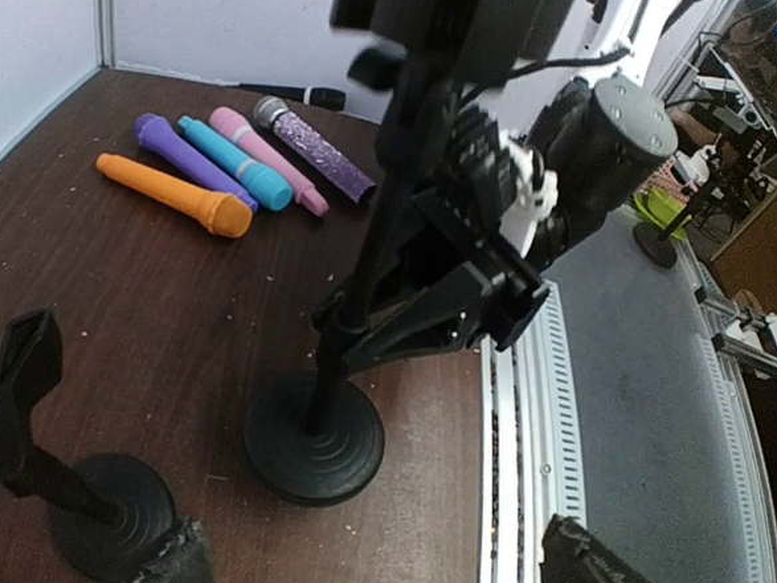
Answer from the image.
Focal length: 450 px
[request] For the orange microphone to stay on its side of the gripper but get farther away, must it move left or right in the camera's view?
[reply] Left
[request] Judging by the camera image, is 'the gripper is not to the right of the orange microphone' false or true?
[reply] False
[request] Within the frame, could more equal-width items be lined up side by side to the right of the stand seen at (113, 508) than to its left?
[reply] Yes
